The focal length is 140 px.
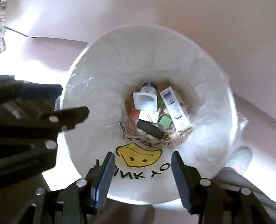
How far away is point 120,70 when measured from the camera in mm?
288

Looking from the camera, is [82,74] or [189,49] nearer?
[189,49]

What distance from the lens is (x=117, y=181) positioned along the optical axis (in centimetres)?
21.7

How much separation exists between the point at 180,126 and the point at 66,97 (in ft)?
0.912

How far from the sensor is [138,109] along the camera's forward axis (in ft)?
1.356

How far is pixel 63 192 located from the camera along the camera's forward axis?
7.0 cm

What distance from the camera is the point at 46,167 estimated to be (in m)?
0.071

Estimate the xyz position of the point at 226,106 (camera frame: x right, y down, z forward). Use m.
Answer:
(0.107, -0.008, 0.150)

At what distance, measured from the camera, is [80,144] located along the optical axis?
0.715 feet

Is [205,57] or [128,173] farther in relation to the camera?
[128,173]

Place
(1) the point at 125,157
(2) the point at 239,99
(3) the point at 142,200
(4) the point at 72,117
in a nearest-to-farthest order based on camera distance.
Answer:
(4) the point at 72,117, (3) the point at 142,200, (1) the point at 125,157, (2) the point at 239,99

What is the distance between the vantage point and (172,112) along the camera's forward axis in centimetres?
37.4

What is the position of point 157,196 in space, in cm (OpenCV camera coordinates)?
(2.7, 11.6, 17.2)

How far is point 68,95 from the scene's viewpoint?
8.20 inches

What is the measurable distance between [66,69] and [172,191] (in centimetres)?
59.9

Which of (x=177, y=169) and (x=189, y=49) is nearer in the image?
(x=177, y=169)

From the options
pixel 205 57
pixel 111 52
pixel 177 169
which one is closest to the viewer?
pixel 177 169

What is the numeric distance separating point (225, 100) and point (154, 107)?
0.247 m

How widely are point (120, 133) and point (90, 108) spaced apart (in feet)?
0.396

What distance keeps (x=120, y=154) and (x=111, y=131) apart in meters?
0.055

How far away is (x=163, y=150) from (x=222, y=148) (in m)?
0.181

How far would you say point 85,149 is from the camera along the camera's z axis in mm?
226

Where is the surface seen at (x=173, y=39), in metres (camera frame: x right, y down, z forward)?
(0.046, -0.097, 0.170)
